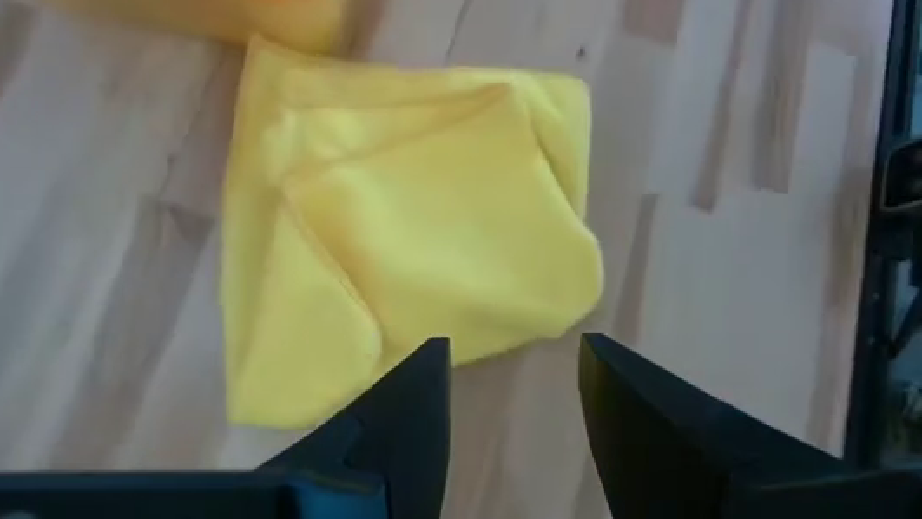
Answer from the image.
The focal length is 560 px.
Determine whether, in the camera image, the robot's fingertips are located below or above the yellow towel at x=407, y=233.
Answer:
below
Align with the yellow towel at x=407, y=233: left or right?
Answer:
left
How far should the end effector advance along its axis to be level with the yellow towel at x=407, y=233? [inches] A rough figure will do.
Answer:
around 7 in
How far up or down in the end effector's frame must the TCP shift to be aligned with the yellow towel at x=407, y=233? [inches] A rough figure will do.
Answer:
1 in down
